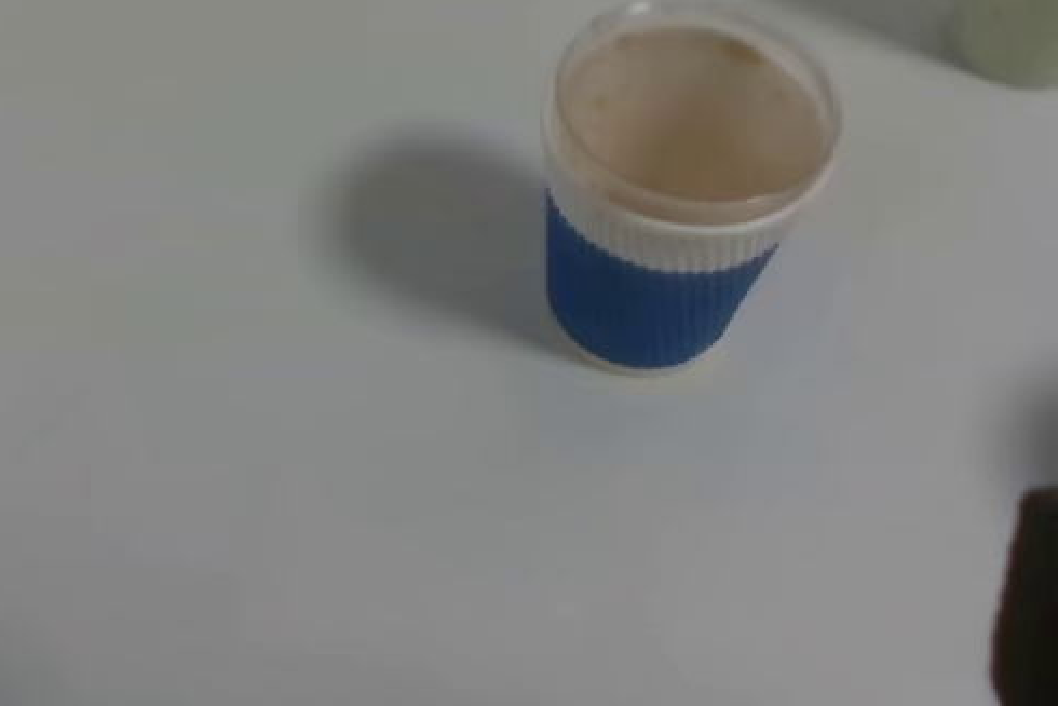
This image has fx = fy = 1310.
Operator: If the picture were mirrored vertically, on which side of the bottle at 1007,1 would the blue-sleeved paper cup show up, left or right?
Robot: Left
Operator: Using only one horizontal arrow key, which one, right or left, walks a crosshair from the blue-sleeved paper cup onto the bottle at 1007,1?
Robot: Right
